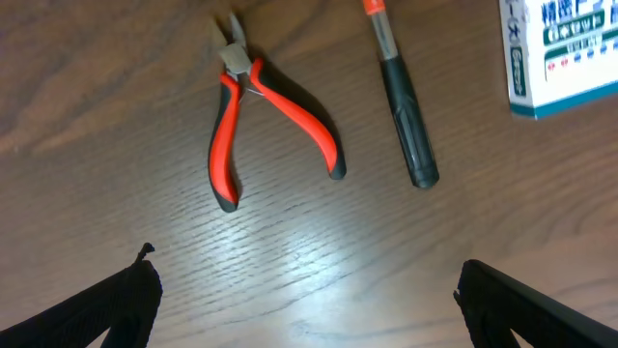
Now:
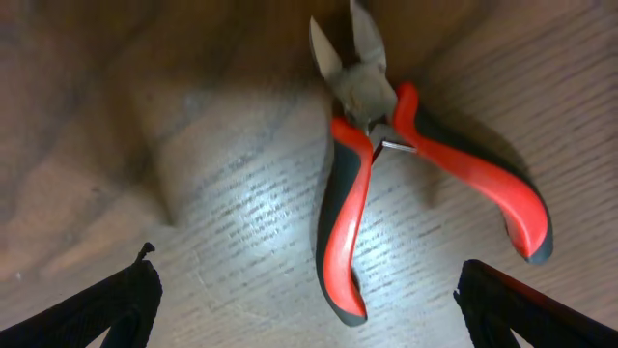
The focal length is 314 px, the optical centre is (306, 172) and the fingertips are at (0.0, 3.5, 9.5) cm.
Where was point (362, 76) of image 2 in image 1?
[233, 50]
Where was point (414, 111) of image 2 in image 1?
[259, 71]
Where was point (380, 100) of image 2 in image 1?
[243, 63]
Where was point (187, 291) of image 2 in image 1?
[126, 179]
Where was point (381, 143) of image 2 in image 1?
[246, 89]
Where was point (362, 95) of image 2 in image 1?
[234, 59]
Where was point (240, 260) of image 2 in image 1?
[165, 160]
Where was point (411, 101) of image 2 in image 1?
[258, 66]
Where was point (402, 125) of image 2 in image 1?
[253, 78]
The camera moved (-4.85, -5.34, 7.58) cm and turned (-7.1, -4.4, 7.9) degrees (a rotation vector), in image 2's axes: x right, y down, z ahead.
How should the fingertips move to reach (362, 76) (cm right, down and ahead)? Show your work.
In image 1: (233, 50)
Lens distortion: small
Without the rotation = (233, 50) rotated by (7.1, 4.4, -7.9) degrees = (235, 16)
Shift in x = 235 - 362 = -127 px
Pixels from centre = 235 - 306 = -71 px
Depth = (focal length × move right - pixels from centre × move ahead) / shift = (314 × (-4.85) - (-71) × 7.58) / (-127) = (-1522.9 - (-538.18)) / (-127) = -984.72 / (-127) = 7.8 cm
Right of the camera = (x - centre x) × depth / focal length = (362 - 306) × 7.8 / 314 = 1.4 cm
Down from the camera = (y - centre y) × depth / focal length = (76 - 172) × 7.8 / 314 = -2.4 cm
Offset = (right, down, depth) - fingertips = (1.4, -2.4, 7.8) - (0.0, 3.5, 9.5) = (1.4, -5.9, -1.7) cm
Between the fingers? no
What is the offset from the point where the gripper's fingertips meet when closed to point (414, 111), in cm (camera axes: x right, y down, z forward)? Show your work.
In image 1: (259, 71)
Lens distortion: small
Without the rotation = (259, 71) rotated by (7.1, 4.4, -7.9) degrees = (265, 34)
Shift in x = 265 - 414 = -149 px
Pixels from centre = 265 - 306 = -41 px
Depth = (focal length × move right - pixels from centre × move ahead) / shift = (314 × (-4.85) - (-41) × 7.58) / (-149) = (-1522.9 - (-310.78)) / (-149) = -1212.12 / (-149) = 8.1 cm
Right of the camera = (x - centre x) × depth / focal length = (414 - 306) × 8.1 / 314 = 2.8 cm
Down from the camera = (y - centre y) × depth / focal length = (111 - 172) × 8.1 / 314 = -1.6 cm
Offset = (right, down, depth) - fingertips = (2.8, -1.6, 8.1) - (0.0, 3.5, 9.5) = (2.8, -5.1, -1.4) cm
Between the fingers? no
